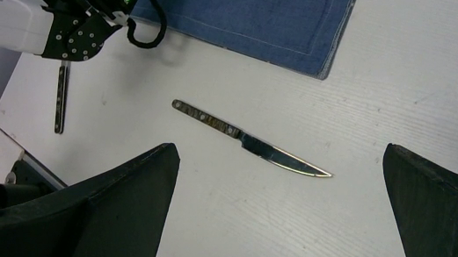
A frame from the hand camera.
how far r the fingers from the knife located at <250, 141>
approx. 0.250 meters
